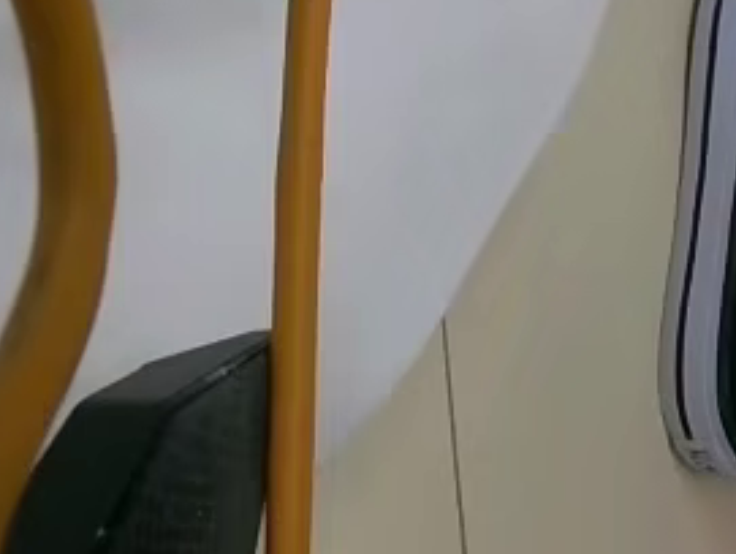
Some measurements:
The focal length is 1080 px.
which one is more distant the surface at (460, 533) or the surface at (590, 457) The surface at (590, 457)
What distance separates the surface at (427, 457) from the camera? About 294mm
Say the depth of the surface at (585, 411). About 349mm
does the camera sit more than 630mm from the surface at (514, 501)
True or false? False
Quick one: depth of the surface at (685, 47)? About 416mm
